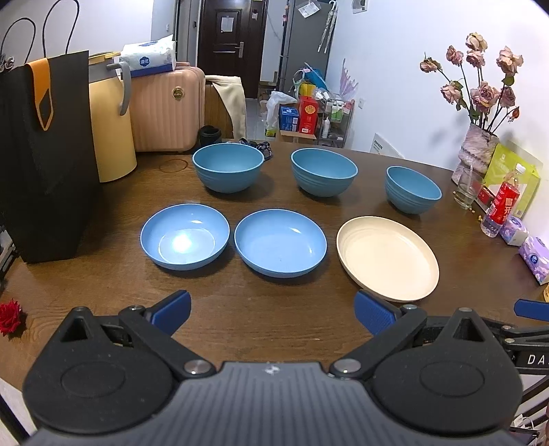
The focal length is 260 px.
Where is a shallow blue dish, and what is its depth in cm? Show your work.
Pixel: (283, 243)
Endpoints: (235, 243), (326, 243)
Apparent size = 326 - 235 = 91 px
Real size ≈ 14.3 cm
Depth = focal length × real size / apparent size = 260 × 14.3 / 91 = 40.9 cm
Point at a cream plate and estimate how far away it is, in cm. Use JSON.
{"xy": [384, 256], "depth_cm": 42.3}
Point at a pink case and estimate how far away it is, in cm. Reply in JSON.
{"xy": [166, 104], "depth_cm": 55.6}
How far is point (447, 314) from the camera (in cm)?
33.7
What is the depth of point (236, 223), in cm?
45.9
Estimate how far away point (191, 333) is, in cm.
28.8
